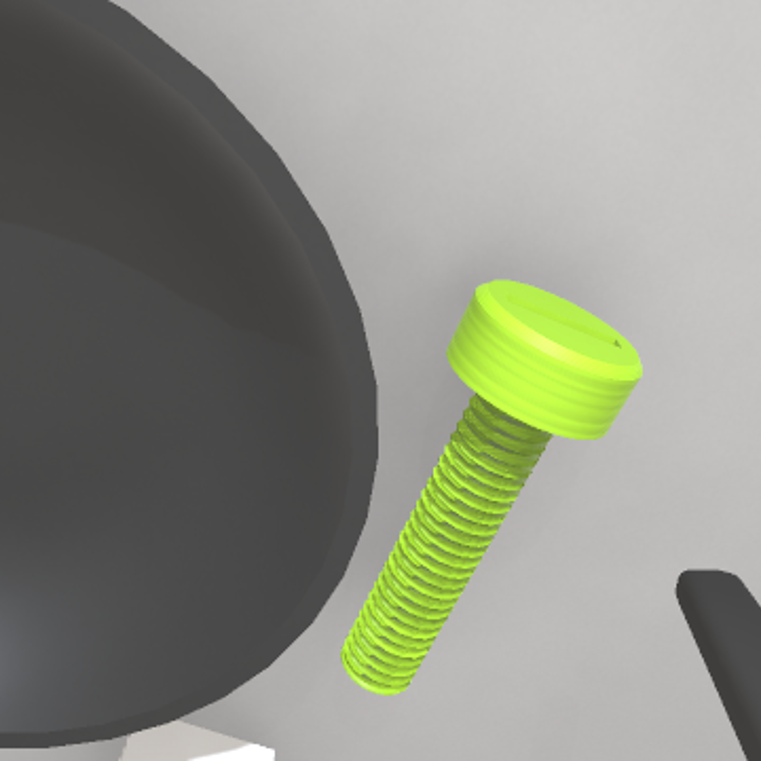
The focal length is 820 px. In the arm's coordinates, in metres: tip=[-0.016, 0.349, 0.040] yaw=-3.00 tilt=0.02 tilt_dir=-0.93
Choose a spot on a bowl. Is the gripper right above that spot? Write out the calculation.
Bowl: at (30, 366)
Where the gripper would land: (311, 500)
Error right in the image ≈ -0.040 m
Error up in the image ≈ 0.012 m
Image right, in the arm's axes = (cos(yaw), sin(yaw)) = (cos(-3.00), sin(-3.00)) = (-0.990, -0.141)
Image up, in the arm's axes = (-sin(yaw), cos(yaw)) = (0.141, -0.990)
Move = error right × image right + error up × image up = -0.040 × (-0.990, -0.141) + 0.012 × (0.141, -0.990) = (0.041, -0.006) m
Target = tip + move = (-0.016, 0.349) + (0.041, -0.006) = (0.025, 0.343) m
Distance to move = √(0.041² + (-0.006)²) = 0.041 m
Lined up (within 0.02 m)? 0.041 ≥ 0.02, so no
